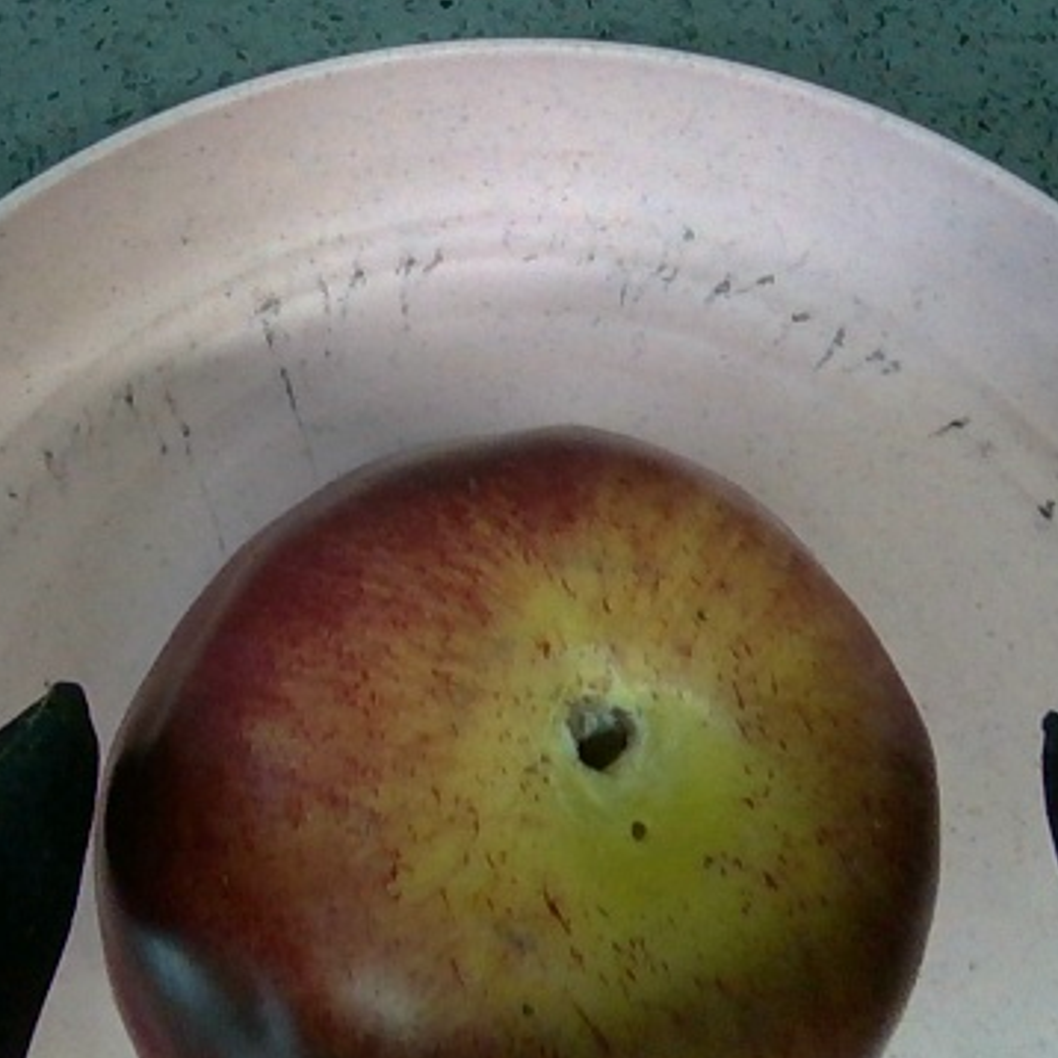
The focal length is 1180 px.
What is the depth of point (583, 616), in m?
0.09
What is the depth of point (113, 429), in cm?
16.3
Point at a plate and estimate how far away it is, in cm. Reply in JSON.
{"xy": [397, 205], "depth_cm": 17.1}
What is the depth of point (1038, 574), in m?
0.17
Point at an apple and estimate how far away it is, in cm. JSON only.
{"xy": [515, 796], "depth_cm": 8.5}
